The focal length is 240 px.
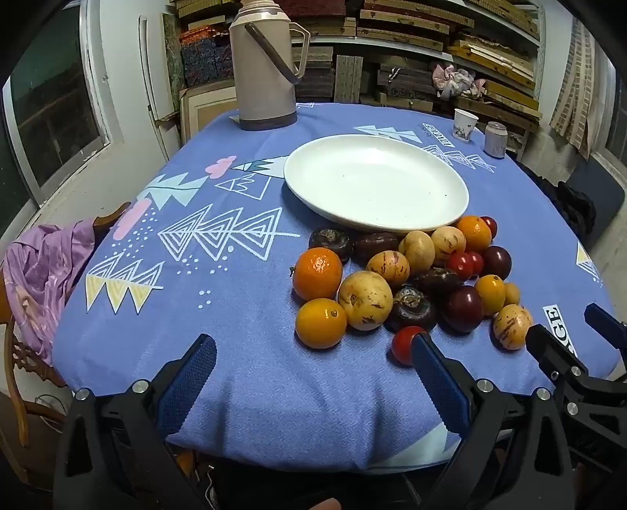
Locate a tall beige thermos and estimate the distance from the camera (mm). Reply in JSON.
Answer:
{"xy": [266, 66], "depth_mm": 398}

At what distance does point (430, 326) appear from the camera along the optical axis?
17.7 centimetres

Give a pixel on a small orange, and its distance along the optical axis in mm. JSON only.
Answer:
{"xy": [320, 322], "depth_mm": 163}

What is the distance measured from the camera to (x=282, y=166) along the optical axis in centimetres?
37.8

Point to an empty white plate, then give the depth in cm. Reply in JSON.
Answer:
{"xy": [376, 182], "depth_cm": 32.6}

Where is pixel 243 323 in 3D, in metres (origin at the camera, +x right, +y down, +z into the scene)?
(-0.061, 0.048, 0.198)

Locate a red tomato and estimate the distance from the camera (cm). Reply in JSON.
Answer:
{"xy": [403, 344], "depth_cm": 15.7}

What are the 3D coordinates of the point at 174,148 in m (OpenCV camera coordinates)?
(-0.982, -0.831, 1.338)

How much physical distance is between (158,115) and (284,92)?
125.0 centimetres

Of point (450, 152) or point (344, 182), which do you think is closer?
point (344, 182)

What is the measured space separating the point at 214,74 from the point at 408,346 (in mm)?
1799

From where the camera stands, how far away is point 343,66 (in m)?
1.082

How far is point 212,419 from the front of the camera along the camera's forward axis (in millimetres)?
142

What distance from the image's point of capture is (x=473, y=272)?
0.211 meters

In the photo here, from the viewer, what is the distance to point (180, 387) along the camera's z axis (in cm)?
7.3

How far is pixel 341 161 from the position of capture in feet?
1.195

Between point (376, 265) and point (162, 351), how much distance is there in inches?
8.00

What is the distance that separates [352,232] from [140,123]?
153.6cm

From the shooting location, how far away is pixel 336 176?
334 millimetres

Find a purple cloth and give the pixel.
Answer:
[43, 270]

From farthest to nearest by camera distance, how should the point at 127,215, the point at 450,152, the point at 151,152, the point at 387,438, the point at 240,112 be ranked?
the point at 151,152 → the point at 240,112 → the point at 450,152 → the point at 127,215 → the point at 387,438

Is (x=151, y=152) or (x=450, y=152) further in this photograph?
(x=151, y=152)
